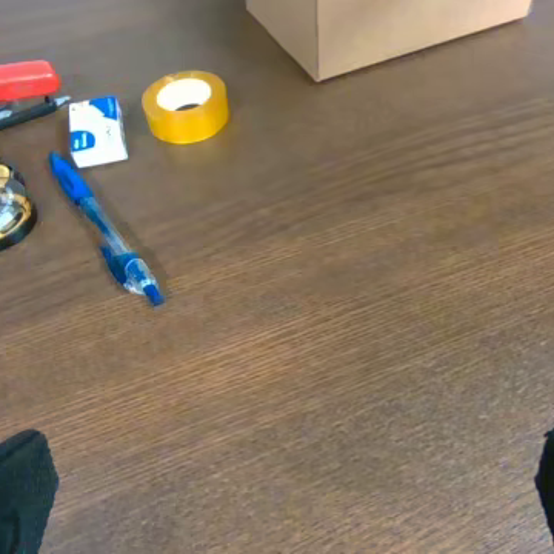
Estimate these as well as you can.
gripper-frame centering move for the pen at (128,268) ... 0.088 m to the left; 0.035 m down.
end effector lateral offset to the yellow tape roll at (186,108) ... 0.074 m to the left.
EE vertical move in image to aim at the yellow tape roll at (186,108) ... Up.
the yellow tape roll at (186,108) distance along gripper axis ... 0.266 m.
